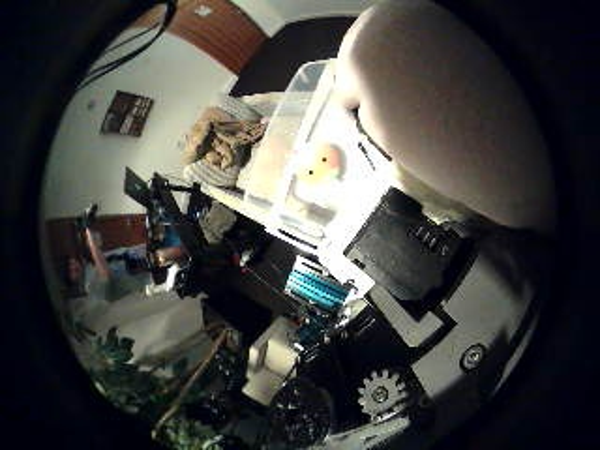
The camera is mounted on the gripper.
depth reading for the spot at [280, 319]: 123.2 centimetres
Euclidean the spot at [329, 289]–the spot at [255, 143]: 103.3 centimetres
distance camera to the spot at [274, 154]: 34.1 centimetres
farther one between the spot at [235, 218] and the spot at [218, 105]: The spot at [235, 218]
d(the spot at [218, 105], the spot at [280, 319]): 188.6 centimetres
